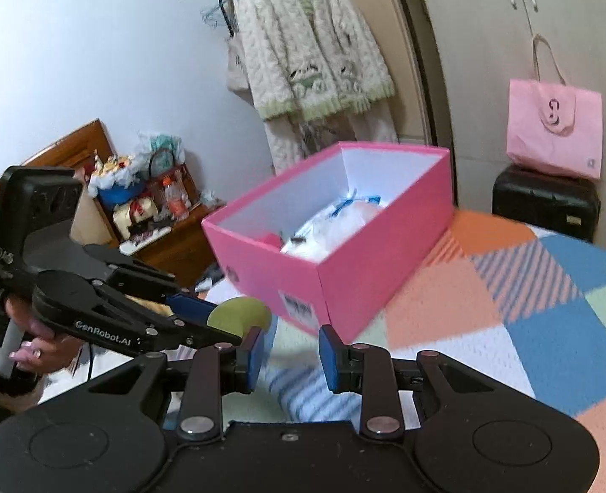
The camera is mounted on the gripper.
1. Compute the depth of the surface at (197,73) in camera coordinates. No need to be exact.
I'd estimate 1.34 metres.
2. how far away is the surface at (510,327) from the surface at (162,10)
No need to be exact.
roughly 1.73 metres
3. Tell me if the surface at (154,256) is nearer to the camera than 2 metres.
yes
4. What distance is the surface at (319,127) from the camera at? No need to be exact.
It's roughly 1.52 metres from the lens.
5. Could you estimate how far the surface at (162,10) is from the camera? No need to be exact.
Estimated at 1.10 metres.
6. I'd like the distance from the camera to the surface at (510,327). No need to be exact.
The camera is 0.25 metres from the surface at (510,327).
